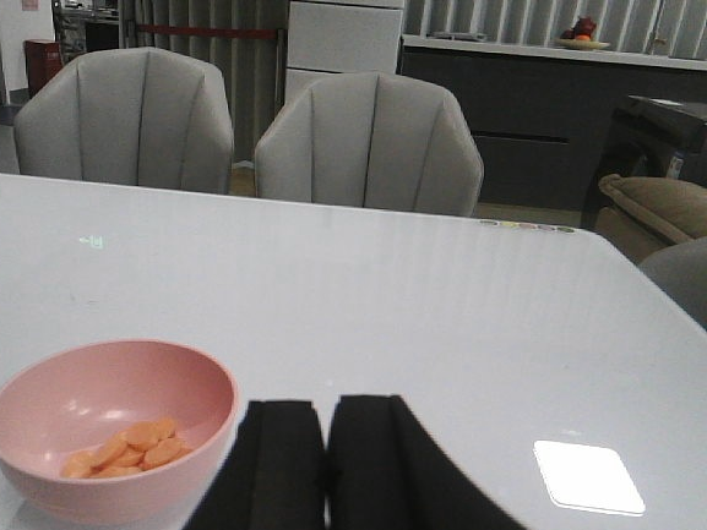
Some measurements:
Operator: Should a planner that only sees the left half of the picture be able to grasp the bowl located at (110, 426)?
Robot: yes
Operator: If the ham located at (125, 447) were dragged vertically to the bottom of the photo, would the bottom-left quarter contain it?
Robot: yes
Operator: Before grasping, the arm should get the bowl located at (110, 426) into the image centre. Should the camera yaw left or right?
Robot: left
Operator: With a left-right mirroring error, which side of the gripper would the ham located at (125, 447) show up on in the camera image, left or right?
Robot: right
